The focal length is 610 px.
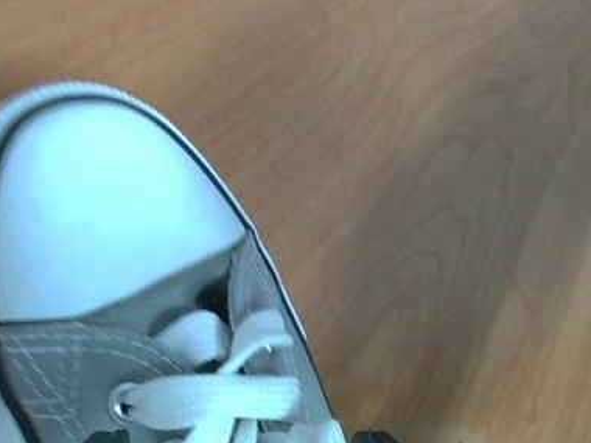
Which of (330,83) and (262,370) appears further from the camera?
(330,83)

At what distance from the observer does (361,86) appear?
0.269m

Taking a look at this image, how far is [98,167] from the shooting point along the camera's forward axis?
13.9 cm

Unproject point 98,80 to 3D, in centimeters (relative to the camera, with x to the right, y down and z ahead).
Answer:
(-6.3, -4.5, 19.1)

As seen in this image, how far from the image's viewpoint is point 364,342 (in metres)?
0.232

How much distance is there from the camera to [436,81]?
30.3 centimetres

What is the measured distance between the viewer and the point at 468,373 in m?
0.264

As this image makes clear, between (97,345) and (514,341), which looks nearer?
(97,345)

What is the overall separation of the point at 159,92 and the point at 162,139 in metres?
0.056

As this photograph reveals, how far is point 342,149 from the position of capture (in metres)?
0.252

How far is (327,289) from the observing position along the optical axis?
0.227 m

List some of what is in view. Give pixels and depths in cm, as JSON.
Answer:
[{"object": "toe cap", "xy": [89, 209], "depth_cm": 13.5}]

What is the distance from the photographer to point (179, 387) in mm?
124

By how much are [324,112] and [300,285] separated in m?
0.074

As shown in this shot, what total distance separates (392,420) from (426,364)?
0.030 metres

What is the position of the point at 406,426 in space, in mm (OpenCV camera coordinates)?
(42, 79, 234)

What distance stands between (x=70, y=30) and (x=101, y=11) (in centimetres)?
1.4

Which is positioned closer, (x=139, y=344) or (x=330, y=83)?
(x=139, y=344)
